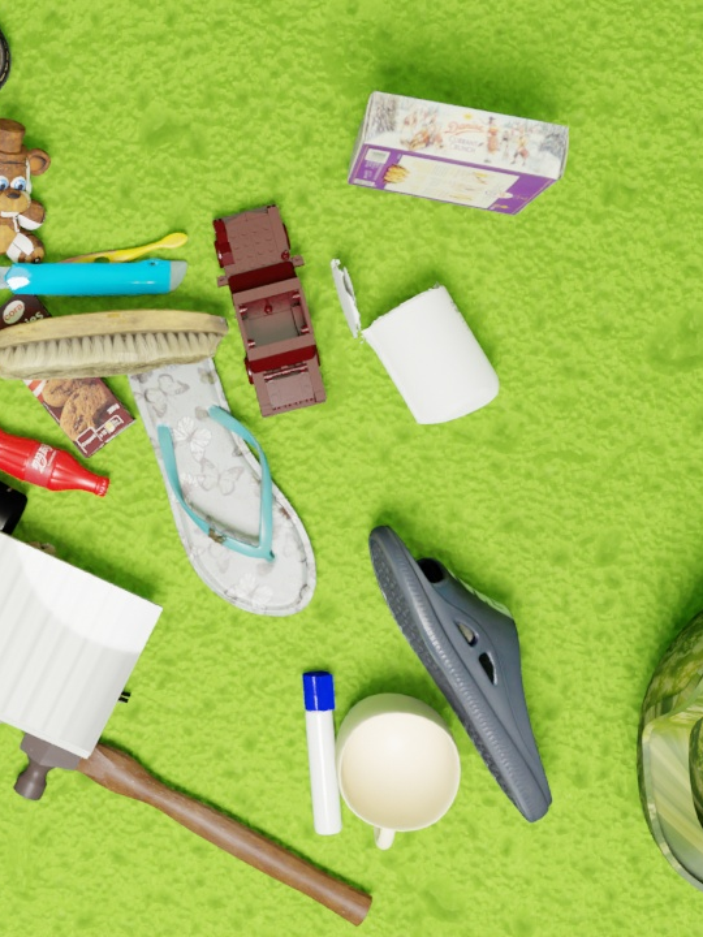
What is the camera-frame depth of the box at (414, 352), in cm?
96.6
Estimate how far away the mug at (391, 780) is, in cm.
96.5
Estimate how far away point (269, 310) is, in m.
0.95
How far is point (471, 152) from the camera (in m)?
0.91
